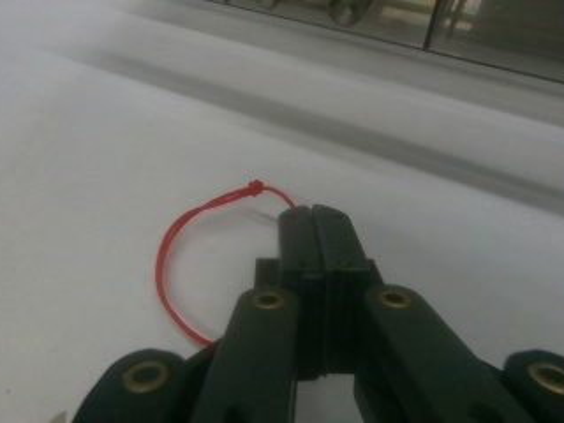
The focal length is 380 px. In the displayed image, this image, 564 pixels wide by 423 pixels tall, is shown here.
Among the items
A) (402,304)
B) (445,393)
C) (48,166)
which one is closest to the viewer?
(445,393)

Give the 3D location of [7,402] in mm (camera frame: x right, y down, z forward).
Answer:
(-80, 56, 110)

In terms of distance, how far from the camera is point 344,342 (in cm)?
8.0

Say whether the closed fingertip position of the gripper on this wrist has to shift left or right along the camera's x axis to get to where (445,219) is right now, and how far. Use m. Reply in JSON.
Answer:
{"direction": "right", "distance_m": 0.047}

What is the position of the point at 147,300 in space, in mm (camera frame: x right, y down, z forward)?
(-43, 28, 121)

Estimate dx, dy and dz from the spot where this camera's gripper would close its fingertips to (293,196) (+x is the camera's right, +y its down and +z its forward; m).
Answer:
(-0.003, -0.012, 0.023)

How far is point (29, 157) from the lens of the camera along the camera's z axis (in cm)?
15.5

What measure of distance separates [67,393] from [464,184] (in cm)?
14.1

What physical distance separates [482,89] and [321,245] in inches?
4.42

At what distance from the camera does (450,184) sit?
133 millimetres

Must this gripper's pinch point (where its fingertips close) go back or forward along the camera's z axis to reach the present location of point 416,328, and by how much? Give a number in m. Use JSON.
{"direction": "back", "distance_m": 0.049}

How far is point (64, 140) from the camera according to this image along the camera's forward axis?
0.518 feet

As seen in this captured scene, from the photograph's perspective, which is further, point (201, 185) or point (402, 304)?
point (201, 185)

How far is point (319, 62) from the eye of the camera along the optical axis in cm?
16.8

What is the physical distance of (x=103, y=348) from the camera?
115 mm

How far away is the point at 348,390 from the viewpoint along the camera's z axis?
0.086 m

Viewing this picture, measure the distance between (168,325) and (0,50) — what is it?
0.176 meters

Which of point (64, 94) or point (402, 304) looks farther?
point (64, 94)

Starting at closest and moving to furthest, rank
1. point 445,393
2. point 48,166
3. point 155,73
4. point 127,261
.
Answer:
point 445,393 → point 127,261 → point 48,166 → point 155,73

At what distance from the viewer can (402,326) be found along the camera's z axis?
64 millimetres

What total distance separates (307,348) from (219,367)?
30 millimetres

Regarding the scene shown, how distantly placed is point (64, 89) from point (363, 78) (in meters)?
0.135

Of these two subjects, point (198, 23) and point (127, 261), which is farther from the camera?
point (198, 23)

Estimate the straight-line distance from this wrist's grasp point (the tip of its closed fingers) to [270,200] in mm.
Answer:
28

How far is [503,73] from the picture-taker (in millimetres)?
157

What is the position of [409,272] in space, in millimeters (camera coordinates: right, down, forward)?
(39, 19, 119)

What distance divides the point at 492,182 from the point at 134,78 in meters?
0.154
